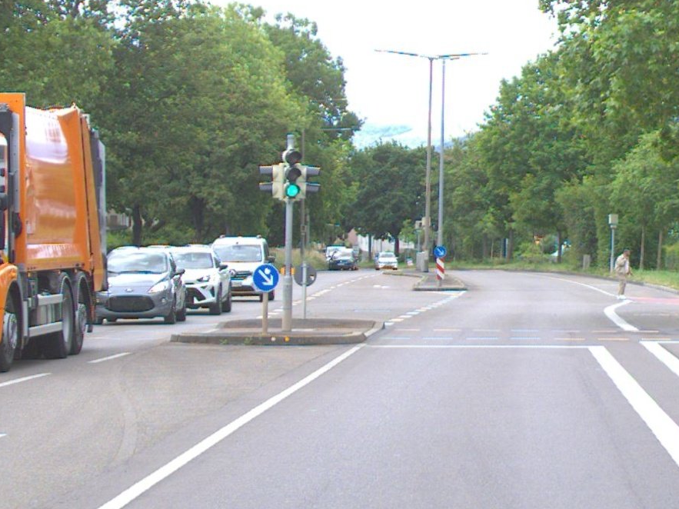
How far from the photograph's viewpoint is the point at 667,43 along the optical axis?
156ft

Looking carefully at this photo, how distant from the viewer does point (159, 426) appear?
2088 centimetres

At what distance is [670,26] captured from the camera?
4763cm

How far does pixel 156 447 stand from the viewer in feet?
63.1

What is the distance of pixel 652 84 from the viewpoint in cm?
4832

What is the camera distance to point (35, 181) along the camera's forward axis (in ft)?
105

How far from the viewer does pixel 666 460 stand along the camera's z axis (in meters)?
18.1

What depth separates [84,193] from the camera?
115 feet
